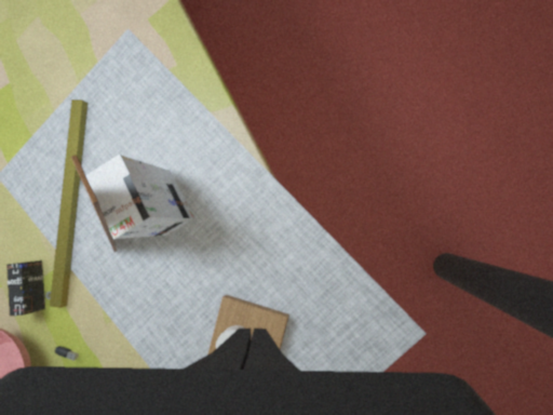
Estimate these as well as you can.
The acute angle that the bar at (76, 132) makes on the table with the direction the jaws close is 86 deg.
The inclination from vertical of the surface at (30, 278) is 0 deg.
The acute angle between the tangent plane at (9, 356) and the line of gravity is 90 deg.
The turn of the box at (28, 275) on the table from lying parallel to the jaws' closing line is 83 deg.
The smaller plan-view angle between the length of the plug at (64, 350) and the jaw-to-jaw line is 14 deg.
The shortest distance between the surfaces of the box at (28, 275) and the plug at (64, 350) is 5.3 cm.
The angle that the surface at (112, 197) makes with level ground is 0 deg.
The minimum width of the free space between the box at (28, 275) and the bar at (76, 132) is 1.8 cm.
